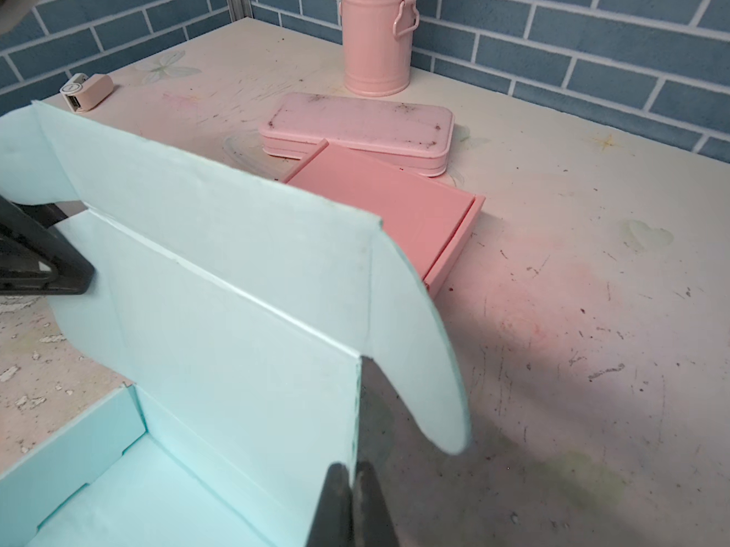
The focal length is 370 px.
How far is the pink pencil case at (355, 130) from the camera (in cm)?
39.2
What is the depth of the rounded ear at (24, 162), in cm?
13.9
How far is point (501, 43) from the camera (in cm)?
48.8
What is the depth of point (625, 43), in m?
0.407
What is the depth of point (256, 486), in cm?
17.1
